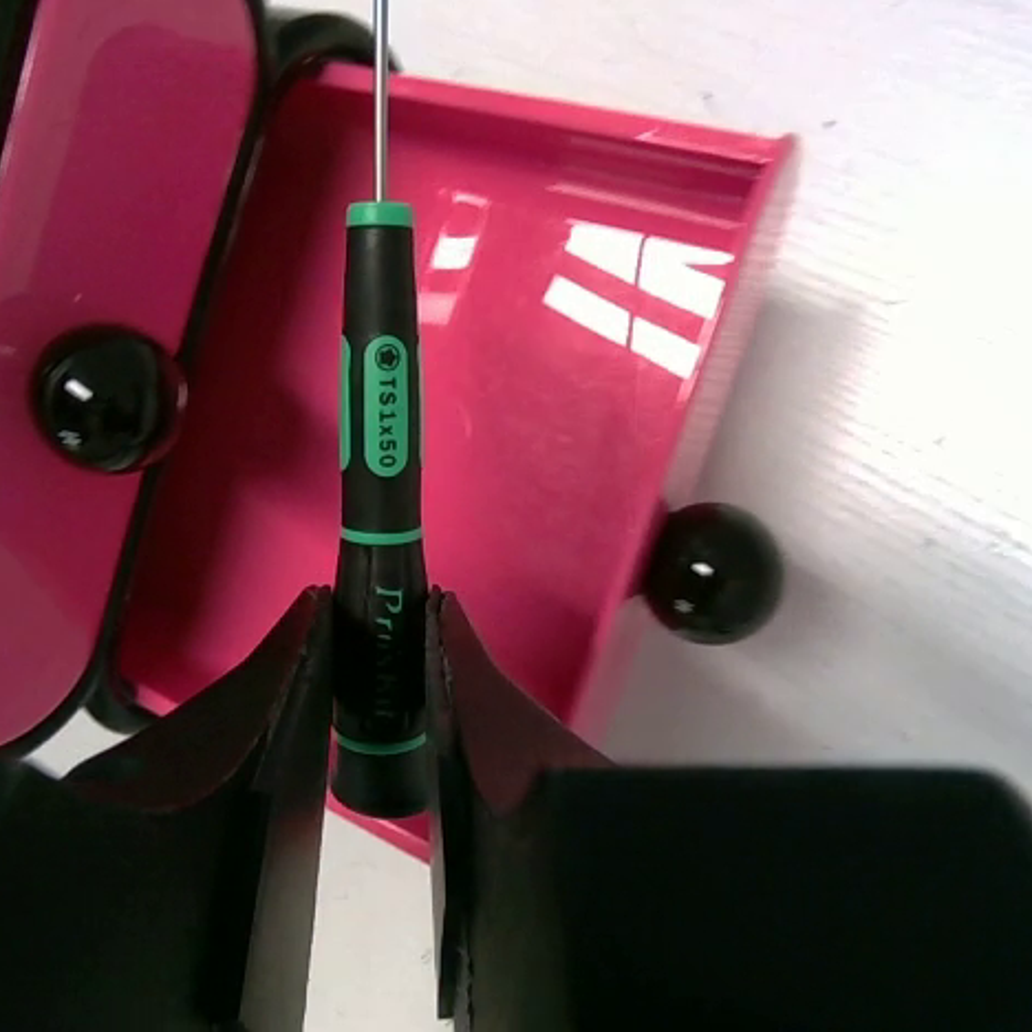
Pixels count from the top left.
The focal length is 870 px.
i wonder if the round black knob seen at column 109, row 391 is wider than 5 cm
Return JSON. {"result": false}
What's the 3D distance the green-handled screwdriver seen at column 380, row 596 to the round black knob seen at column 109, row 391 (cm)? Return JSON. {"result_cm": 7.1}
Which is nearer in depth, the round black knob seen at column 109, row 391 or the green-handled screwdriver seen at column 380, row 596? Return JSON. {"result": "green-handled screwdriver"}
